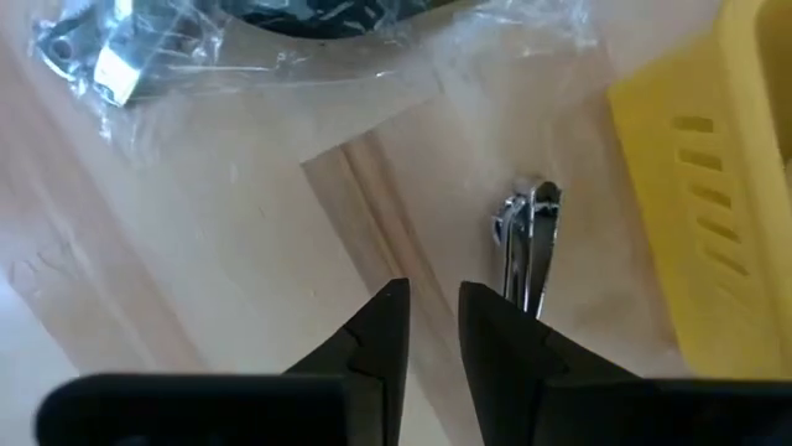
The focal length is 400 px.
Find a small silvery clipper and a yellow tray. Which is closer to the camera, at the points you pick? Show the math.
Small silvery clipper: pixel (532, 242), depth: about 11.5 cm
Yellow tray: pixel (712, 174), depth: about 7.3 cm
Compare the depths: 7.3 < 11.5
Answer: yellow tray
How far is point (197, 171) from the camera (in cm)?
10.9
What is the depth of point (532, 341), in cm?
6.9
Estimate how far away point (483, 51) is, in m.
0.10
